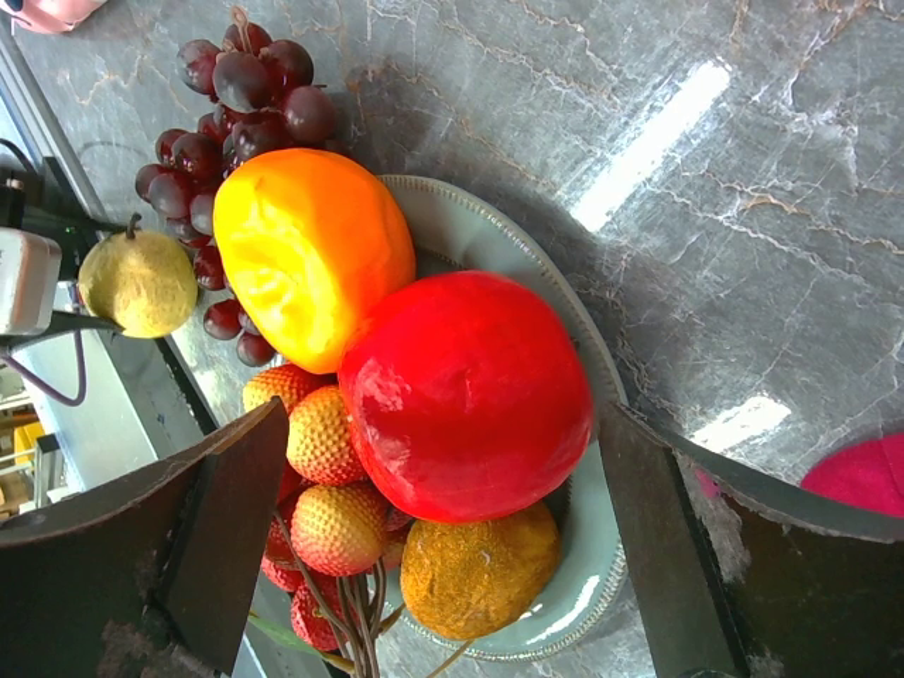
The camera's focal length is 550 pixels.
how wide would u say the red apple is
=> about 6.7 centimetres
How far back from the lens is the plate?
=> about 20.3 centimetres
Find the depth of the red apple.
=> about 14.8 centimetres
